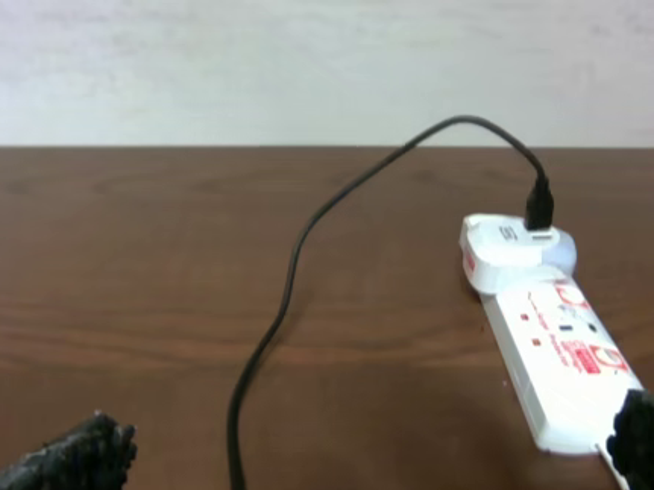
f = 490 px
the white adapter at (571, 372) side-to-side offset from the gripper axis	right: 120 mm
